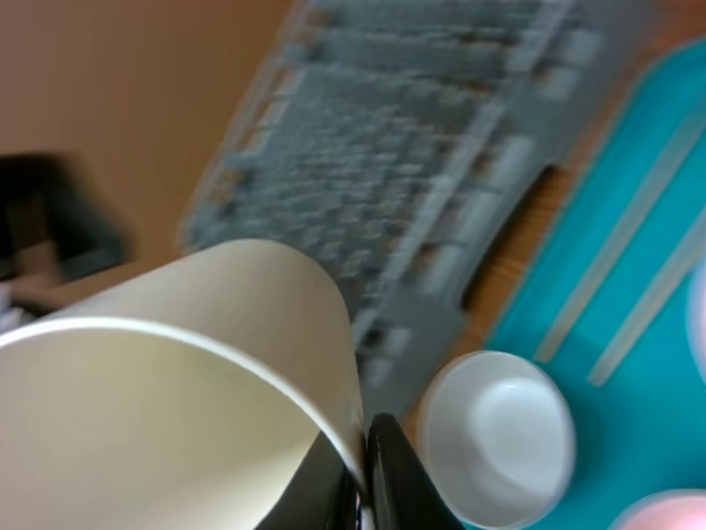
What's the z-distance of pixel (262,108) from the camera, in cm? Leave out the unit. 75.2
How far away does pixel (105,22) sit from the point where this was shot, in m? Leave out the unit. 0.702
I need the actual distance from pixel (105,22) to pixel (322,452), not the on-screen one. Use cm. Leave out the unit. 82.0
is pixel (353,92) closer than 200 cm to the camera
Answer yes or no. yes
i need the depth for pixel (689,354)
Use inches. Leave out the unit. 11.9
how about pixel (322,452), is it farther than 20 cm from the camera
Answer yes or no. no
